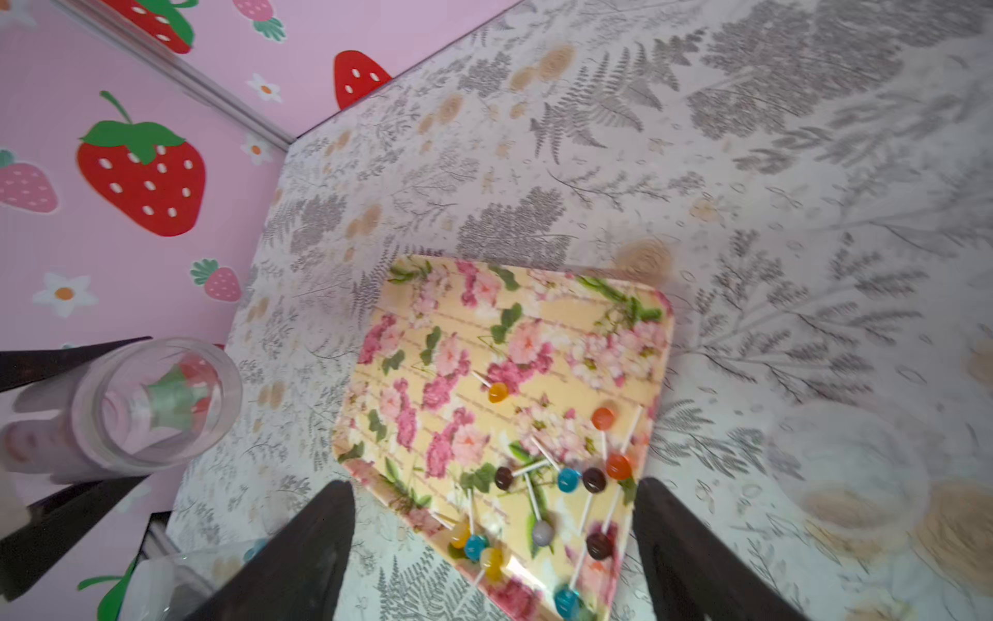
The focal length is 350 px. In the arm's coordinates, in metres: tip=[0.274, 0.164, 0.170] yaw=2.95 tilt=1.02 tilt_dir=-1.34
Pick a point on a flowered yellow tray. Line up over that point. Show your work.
Flowered yellow tray: at (570, 337)
Spot straight below the gripper: (634, 486)
Offset right in the picture ≈ -0.030 m
Offset up in the picture ≈ 0.094 m
Picture right, in the arm's axes = (cos(yaw), sin(yaw)) = (cos(2.95), sin(2.95)) = (-0.982, 0.190)
Picture up, in the arm's axes = (-sin(yaw), cos(yaw)) = (-0.190, -0.982)
Move = offset right × picture right + offset up × picture up = -0.030 × (-0.982, 0.190) + 0.094 × (-0.190, -0.982) = (0.012, -0.098) m
Goal = tip + move = (0.274, 0.164) + (0.012, -0.098) = (0.286, 0.066) m
Length of the move = √(0.012² + (-0.098)²) = 0.099 m
Lined up already (within 0.02 m)? 0.099 ≥ 0.02, so no
